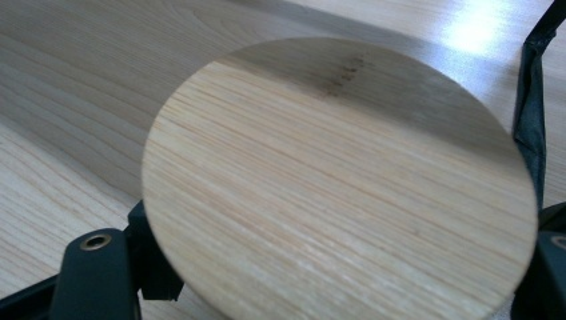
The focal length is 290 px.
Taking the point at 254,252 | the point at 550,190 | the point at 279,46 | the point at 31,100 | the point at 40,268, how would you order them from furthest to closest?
the point at 31,100
the point at 550,190
the point at 40,268
the point at 279,46
the point at 254,252

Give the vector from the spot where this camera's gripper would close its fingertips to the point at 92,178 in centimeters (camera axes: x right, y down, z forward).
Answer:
(-10.4, 0.3, 3.2)

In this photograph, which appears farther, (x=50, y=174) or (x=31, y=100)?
(x=31, y=100)

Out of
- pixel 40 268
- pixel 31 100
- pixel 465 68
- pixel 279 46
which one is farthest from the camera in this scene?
pixel 465 68

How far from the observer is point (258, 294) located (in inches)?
1.38

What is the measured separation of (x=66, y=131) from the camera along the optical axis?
164mm

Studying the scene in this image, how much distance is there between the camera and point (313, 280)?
0.119 feet

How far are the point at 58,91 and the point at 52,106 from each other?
0.014 meters

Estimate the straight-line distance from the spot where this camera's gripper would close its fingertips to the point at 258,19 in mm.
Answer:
185

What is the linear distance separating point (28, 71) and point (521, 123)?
318 millimetres

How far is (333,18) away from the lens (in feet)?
0.819

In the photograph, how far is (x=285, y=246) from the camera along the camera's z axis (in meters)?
0.039

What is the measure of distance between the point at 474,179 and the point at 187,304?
10.2cm

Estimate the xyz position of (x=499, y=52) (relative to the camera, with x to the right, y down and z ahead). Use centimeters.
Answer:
(16.8, -8.3, 22.3)

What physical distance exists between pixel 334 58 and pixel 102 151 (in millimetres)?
143

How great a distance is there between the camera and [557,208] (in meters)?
0.101

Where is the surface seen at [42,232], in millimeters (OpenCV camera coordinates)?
(-106, 32, 127)

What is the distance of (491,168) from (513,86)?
0.203 meters

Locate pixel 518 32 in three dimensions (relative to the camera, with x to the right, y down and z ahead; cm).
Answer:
(19.8, -10.7, 24.2)

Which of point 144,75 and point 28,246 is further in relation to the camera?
point 144,75

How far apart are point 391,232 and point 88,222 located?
138 mm

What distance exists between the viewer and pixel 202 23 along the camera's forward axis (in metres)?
0.239

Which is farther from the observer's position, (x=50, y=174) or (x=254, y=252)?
(x=50, y=174)

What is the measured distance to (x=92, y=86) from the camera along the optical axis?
18.8 centimetres

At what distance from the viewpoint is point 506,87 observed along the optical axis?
7.74 inches

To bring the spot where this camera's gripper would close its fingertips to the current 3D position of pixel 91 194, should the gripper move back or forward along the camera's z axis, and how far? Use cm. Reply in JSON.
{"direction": "forward", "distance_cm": 2.7}

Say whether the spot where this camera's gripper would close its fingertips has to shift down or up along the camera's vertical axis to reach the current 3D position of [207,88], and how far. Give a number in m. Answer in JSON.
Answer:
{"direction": "up", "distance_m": 0.020}
